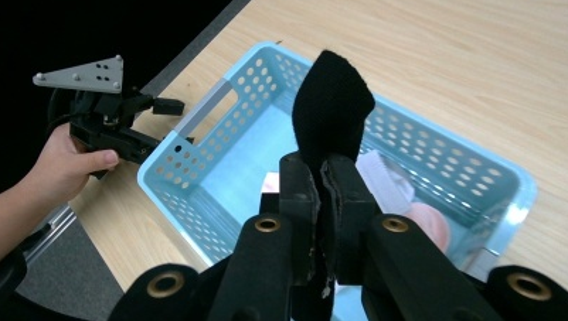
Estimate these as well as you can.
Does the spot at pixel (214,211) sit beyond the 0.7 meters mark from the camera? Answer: no
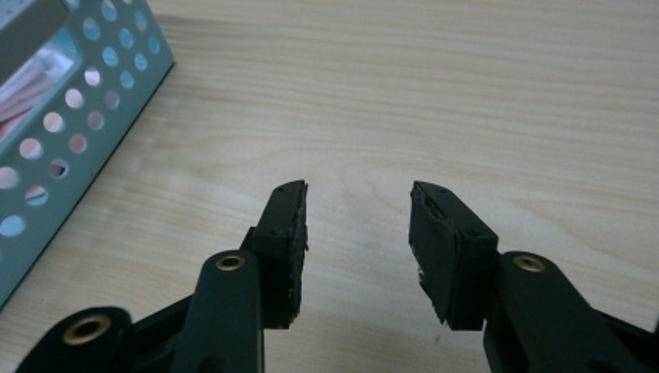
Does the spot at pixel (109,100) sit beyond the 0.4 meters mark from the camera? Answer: no
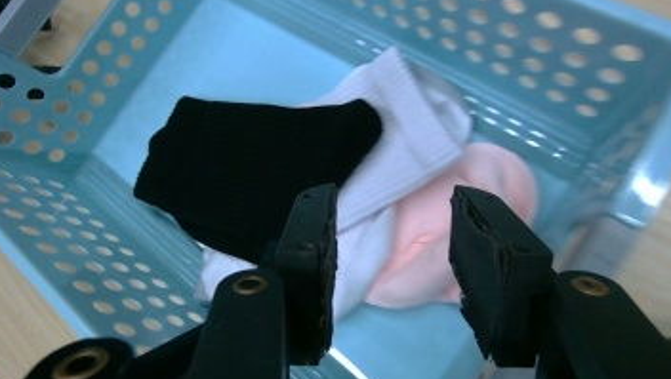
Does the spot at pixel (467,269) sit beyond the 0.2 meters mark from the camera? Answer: no
